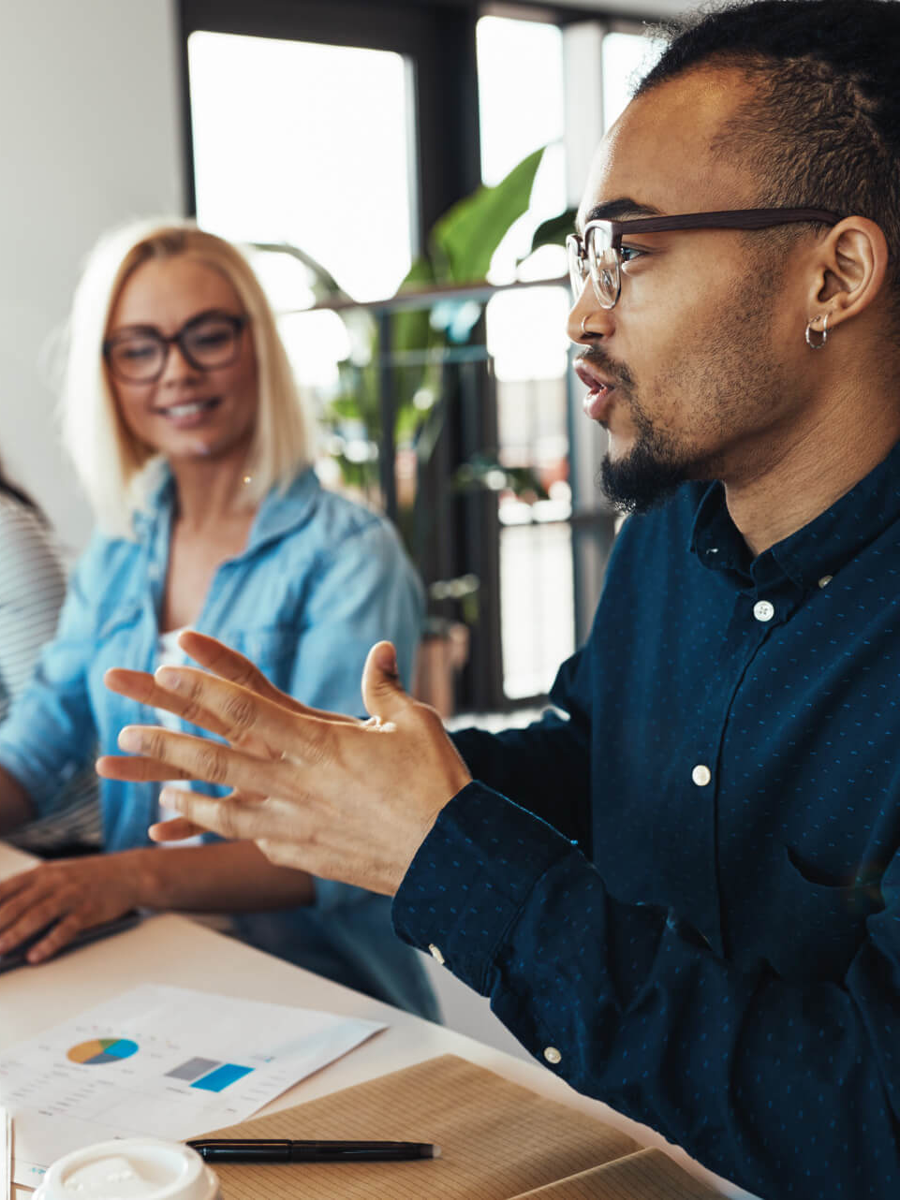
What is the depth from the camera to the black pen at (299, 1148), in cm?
81.8
